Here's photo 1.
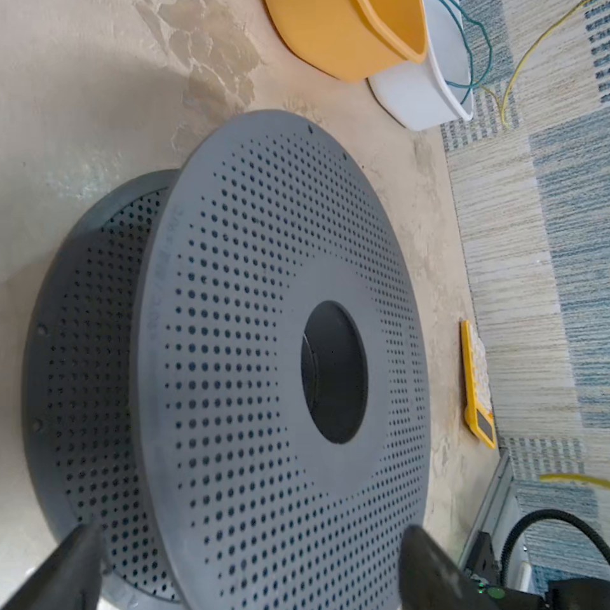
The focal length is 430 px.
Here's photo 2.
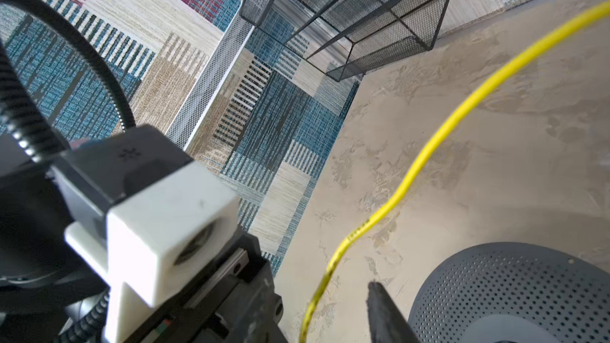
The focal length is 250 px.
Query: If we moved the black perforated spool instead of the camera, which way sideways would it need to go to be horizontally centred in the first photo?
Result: Right
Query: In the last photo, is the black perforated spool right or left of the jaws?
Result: Right
